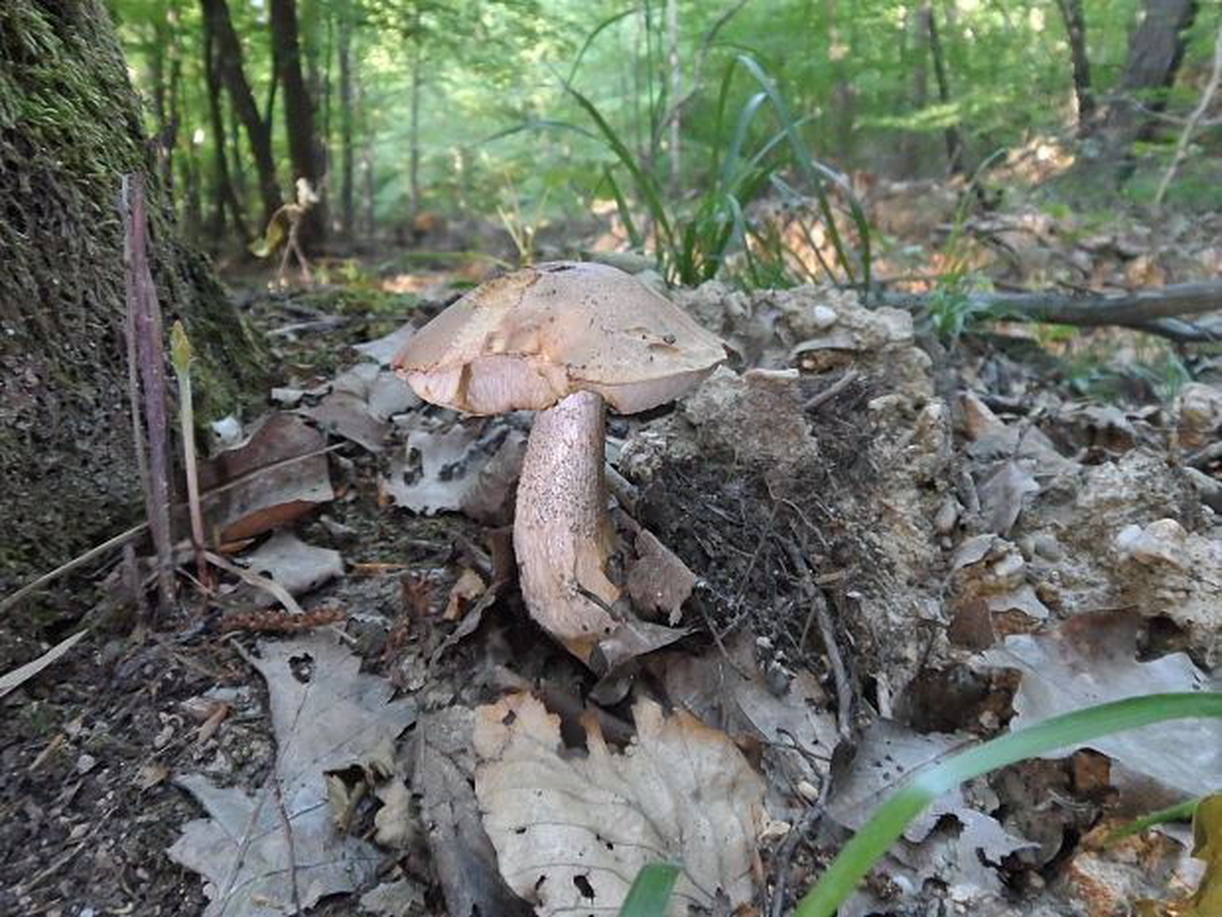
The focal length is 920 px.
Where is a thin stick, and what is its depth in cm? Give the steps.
Position in the image: (148, 379)
Endpoints: (133, 174), (168, 608)
Size in the image = sqrt((168 - 133)^2 + (608 - 174)^2) = 435 px
Actual size ≈ 13.4 cm
Depth = focal length * actual size / size in the image = 920 * 13.4 / 435 = 28.3 cm
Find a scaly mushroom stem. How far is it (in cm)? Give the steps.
Position in the image: (566, 523)
Endpoints: (562, 399), (570, 651)
Size in the image = sqrt((570 - 562)^2 + (651 - 399)^2) = 252 px
Actual size ≈ 8.1 cm
Depth = focal length * actual size / size in the image = 920 * 8.1 / 252 = 29.6 cm
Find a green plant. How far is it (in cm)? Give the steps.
Position in the image: (730, 194)
Endpoints: (497, 135), (868, 245)
Size in the image = sqrt((868 - 497)^2 + (245 - 135)^2) = 387 px
Actual size ≈ 22.7 cm
Depth = focal length * actual size / size in the image = 920 * 22.7 / 387 = 54.0 cm
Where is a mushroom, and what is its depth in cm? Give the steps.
Position in the image: (566, 385)
Endpoints: (554, 263), (578, 657)
Size in the image = sqrt((578 - 554)^2 + (657 - 263)^2) = 395 px
Actual size ≈ 11.7 cm
Depth = focal length * actual size / size in the image = 920 * 11.7 / 395 = 27.3 cm
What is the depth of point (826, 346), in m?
0.392
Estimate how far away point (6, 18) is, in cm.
28.8
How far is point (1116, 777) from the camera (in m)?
0.239
